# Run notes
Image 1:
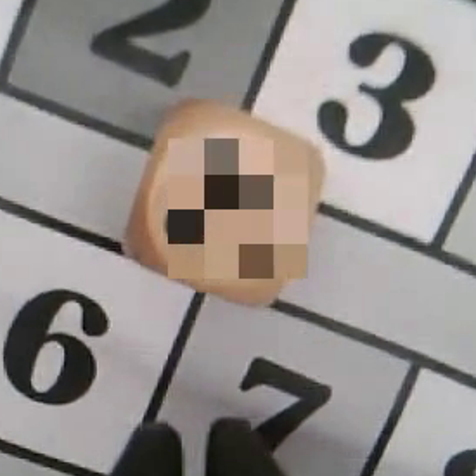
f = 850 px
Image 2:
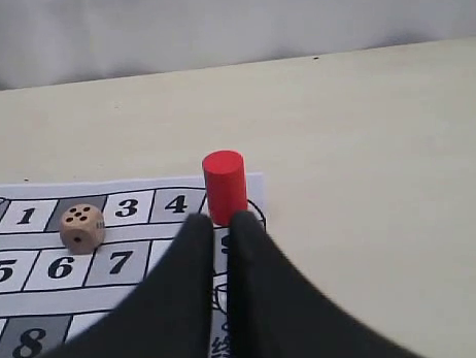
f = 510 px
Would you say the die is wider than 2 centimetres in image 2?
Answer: Yes
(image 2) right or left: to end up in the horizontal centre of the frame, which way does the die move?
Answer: Right
